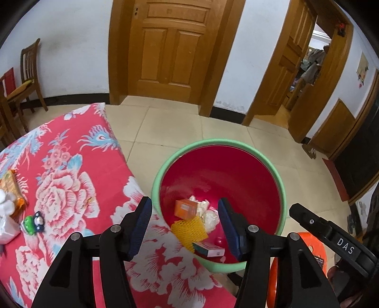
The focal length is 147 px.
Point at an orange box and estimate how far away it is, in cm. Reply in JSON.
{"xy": [186, 208], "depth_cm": 38.7}
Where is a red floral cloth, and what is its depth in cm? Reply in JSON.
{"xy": [71, 190], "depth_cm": 15.2}
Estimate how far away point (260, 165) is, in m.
0.283
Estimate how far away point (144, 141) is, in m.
1.011
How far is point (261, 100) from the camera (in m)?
1.162
